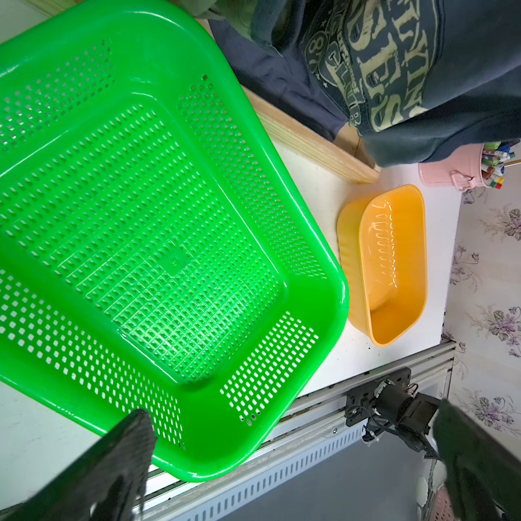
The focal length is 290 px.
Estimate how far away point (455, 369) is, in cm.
81.5
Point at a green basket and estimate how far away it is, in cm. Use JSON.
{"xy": [120, 266], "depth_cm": 30.7}
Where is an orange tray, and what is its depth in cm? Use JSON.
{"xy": [380, 225], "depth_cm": 53.4}
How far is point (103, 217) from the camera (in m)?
0.292
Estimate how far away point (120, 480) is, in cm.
7.9
